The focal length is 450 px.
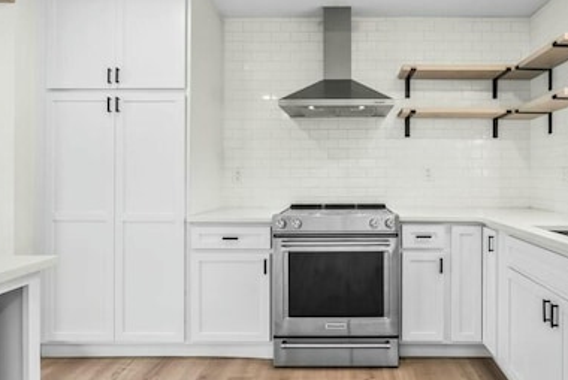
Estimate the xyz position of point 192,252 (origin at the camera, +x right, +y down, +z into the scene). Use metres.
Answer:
(-0.58, 0.41, 3.07)

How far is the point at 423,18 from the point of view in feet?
11.7

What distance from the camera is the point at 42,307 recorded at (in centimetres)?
311

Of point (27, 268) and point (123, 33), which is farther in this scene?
point (123, 33)

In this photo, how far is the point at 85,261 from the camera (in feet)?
10.3

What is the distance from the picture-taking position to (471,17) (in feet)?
11.5

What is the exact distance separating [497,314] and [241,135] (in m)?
2.34

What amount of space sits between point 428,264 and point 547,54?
1.57 meters

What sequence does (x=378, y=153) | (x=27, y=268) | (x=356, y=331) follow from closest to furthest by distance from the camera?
(x=27, y=268)
(x=356, y=331)
(x=378, y=153)

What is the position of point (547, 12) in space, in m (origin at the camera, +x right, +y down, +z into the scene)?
(1.96, -1.32, 3.12)

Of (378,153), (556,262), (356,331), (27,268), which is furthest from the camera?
(378,153)

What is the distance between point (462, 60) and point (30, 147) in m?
3.20

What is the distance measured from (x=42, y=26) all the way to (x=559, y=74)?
11.6 feet

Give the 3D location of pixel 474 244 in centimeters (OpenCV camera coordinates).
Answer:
(125, 36, 284)

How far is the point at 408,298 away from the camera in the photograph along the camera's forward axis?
9.52 ft

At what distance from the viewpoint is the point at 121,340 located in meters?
3.12

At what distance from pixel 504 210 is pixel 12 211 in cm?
339

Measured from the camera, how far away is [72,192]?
10.3ft

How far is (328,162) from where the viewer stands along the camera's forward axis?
12.1ft

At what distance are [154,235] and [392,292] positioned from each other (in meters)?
1.59

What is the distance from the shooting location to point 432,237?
288 cm

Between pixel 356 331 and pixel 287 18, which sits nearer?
pixel 356 331

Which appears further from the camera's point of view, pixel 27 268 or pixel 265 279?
pixel 265 279
